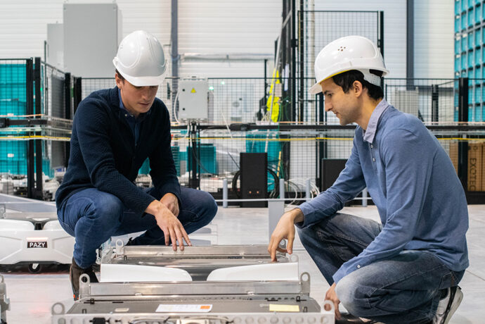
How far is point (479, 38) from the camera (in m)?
9.617
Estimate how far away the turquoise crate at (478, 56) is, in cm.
972.7
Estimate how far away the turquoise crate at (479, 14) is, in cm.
951.6
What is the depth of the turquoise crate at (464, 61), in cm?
1032.8
